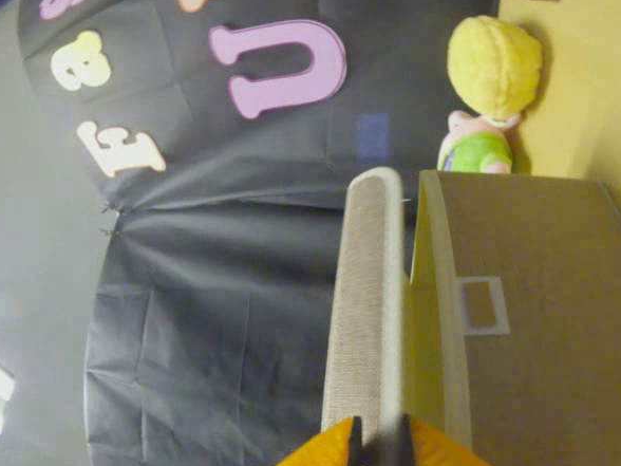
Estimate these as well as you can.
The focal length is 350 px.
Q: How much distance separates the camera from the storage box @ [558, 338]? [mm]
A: 148 mm
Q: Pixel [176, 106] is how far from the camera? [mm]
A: 883 mm
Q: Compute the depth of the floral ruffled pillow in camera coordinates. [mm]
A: This image doesn't seem to have a floral ruffled pillow in it.
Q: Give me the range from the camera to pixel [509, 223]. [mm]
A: 213 mm
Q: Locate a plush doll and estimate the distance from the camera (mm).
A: [492, 93], 354 mm
